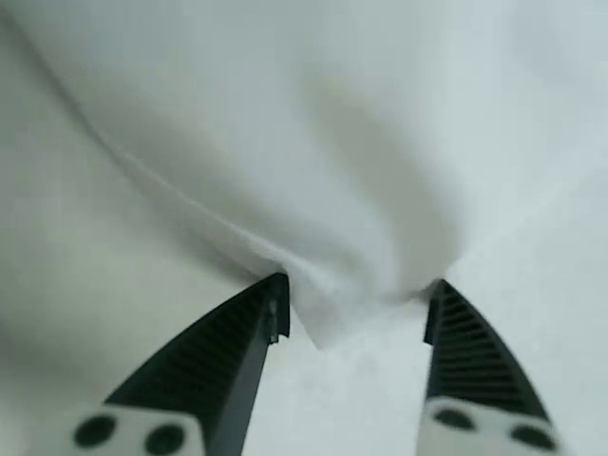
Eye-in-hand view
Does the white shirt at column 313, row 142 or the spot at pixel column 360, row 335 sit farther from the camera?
the spot at pixel column 360, row 335
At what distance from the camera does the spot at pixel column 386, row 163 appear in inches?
4.1 in
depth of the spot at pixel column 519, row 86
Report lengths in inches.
3.7 in
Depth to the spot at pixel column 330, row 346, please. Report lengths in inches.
5.0 in
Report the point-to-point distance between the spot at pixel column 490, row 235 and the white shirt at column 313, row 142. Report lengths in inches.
2.0 in
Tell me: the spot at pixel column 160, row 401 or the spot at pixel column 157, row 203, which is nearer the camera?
the spot at pixel column 160, row 401
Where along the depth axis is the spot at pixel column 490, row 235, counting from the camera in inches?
4.4 in
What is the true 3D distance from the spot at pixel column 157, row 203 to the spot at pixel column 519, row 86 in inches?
3.6 in
